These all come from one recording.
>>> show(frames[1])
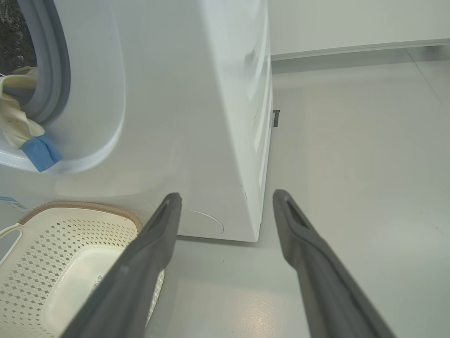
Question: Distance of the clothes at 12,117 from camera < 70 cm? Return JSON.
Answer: {"result": true}

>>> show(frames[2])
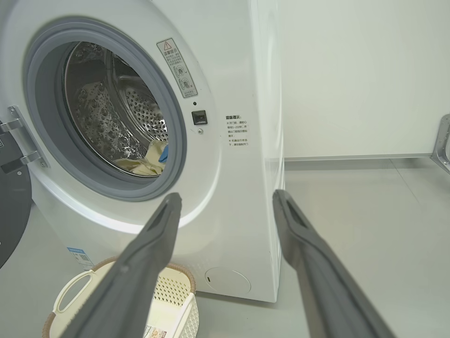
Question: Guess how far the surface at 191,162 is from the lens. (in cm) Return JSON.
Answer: {"result_cm": 42.0}

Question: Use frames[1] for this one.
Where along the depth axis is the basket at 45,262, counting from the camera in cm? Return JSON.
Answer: {"result_cm": 47.5}

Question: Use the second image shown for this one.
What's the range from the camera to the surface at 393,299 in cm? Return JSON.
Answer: {"result_cm": 52.2}

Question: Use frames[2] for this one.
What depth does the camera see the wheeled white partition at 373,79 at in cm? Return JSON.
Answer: {"result_cm": 86.3}

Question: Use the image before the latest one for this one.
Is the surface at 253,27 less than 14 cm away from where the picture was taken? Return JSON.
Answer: {"result": false}

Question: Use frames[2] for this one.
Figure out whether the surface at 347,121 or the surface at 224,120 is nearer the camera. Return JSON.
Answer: {"result": "surface at 224,120"}

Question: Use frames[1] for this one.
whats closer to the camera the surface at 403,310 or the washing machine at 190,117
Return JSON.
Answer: {"result": "washing machine at 190,117"}

